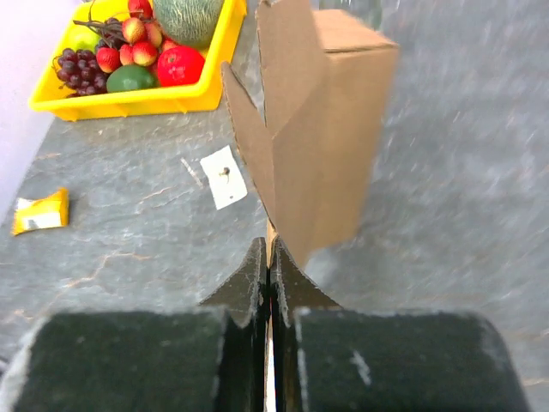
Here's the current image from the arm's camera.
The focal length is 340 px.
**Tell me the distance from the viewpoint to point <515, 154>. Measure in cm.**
34.0cm.

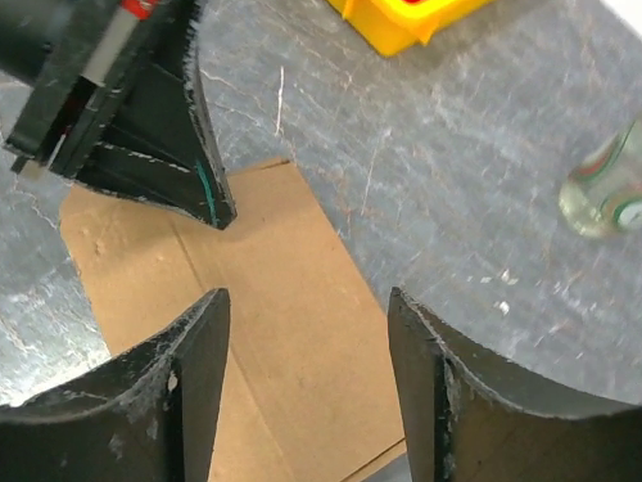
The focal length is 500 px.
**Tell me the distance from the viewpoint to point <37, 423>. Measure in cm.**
4.3cm.

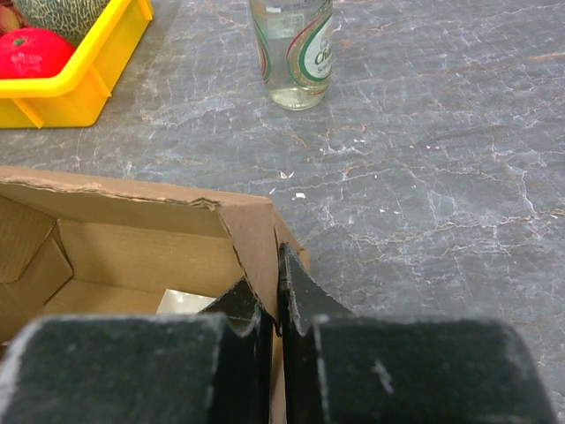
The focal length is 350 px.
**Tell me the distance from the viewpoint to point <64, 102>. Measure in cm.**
31.8cm.

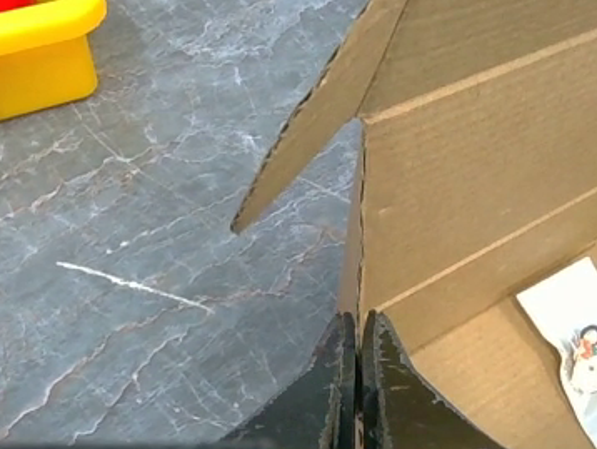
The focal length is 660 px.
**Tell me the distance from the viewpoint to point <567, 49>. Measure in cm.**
14.2cm.

